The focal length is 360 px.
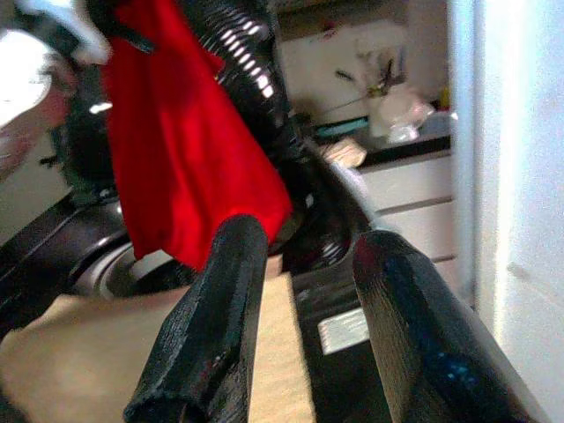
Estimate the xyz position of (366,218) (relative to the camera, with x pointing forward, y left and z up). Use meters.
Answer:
(0.399, -0.094, -0.012)

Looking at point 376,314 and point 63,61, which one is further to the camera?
point 63,61

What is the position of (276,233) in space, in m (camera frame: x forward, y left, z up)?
(0.471, 0.008, -0.034)

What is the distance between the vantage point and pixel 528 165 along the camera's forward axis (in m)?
0.235

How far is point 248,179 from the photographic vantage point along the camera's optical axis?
1.491 feet

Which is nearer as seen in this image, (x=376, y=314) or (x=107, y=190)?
(x=376, y=314)

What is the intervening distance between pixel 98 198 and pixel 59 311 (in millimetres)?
378

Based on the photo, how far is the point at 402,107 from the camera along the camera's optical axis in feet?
3.221

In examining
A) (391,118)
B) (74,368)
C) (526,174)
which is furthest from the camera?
(391,118)

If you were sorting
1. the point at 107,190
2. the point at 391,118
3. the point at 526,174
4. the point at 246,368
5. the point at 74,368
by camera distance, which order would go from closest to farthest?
the point at 246,368 → the point at 526,174 → the point at 74,368 → the point at 107,190 → the point at 391,118

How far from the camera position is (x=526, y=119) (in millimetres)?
226

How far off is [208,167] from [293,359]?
0.825 feet

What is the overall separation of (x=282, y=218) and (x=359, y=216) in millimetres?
108

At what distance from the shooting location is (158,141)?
432 millimetres

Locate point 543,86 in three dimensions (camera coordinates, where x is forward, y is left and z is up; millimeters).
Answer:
(208, -153, 71)

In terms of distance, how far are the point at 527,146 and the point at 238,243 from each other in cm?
23.1

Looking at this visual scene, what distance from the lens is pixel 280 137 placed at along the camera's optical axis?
2.245ft

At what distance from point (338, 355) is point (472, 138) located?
0.860 ft

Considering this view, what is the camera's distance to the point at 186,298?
6.7 cm

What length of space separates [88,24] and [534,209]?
13.71 inches

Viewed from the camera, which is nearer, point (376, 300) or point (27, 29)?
point (376, 300)

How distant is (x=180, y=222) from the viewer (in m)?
0.463

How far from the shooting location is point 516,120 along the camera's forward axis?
23.4 cm
